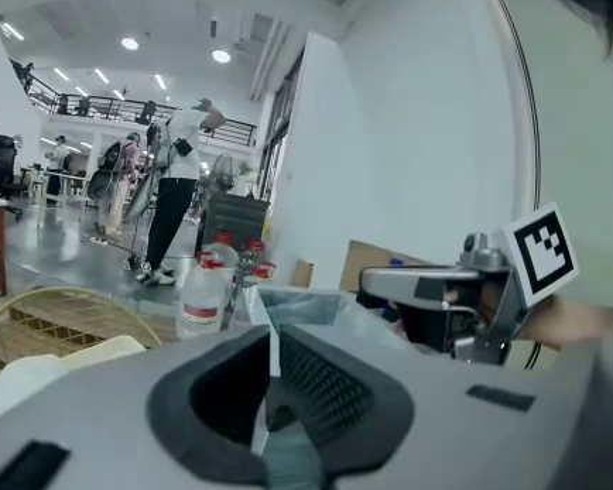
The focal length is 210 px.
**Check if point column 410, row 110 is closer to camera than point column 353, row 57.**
Yes

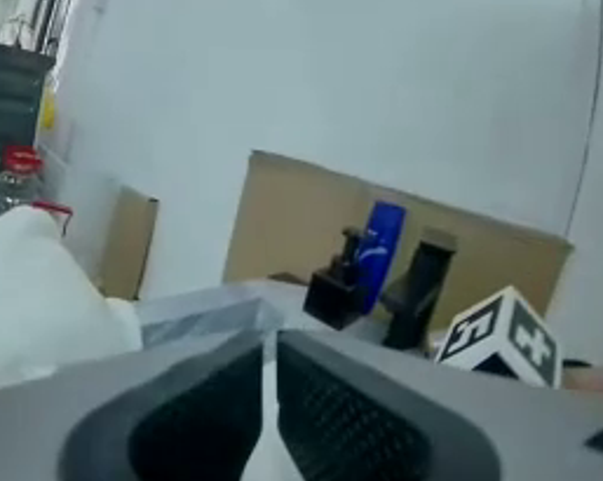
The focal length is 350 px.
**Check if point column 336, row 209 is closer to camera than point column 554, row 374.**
No

